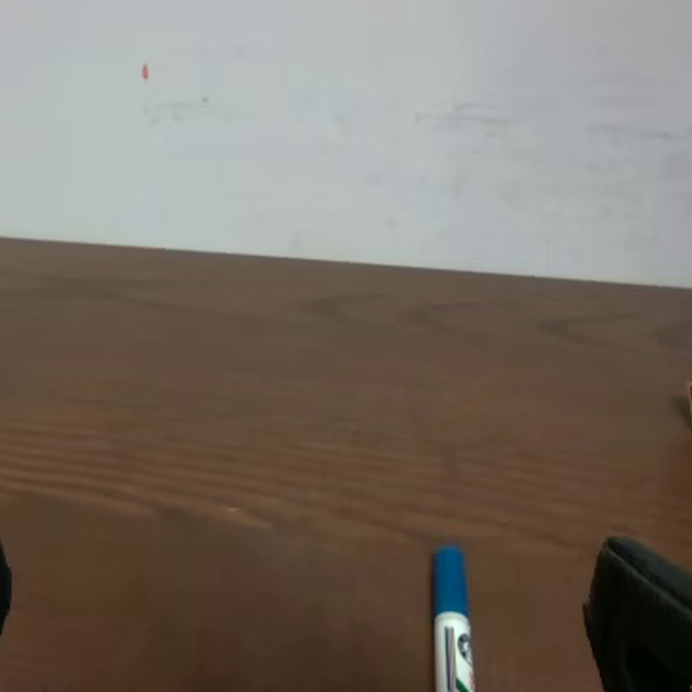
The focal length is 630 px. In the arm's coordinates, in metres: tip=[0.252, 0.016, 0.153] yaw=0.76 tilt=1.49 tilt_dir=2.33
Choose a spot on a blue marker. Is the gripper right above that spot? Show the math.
Blue marker: pixel (452, 631)
Spot straight below the gripper: below the image
Offset right in the image ~ 0.073 m
Offset up in the image ~ 0.097 m
Image right, in the arm's axes = (cos(yaw), sin(yaw)) = (cos(0.76), sin(0.76)) = (0.725, 0.689)
Image up, in the arm's axes = (-sin(yaw), cos(yaw)) = (-0.689, 0.725)
Move = offset right * image right + offset up * image up = 0.073 * (0.725, 0.689) + 0.097 * (-0.689, 0.725) = (-0.014, 0.121) m
Goal = tip + move = (0.252, 0.016) + (-0.014, 0.121) = (0.238, 0.137) m
Distance to move = sqrt((-0.014)**2 + 0.121**2) = 0.122 m
Lined up (within 0.02 m)? 0.122 >= 0.02, so no
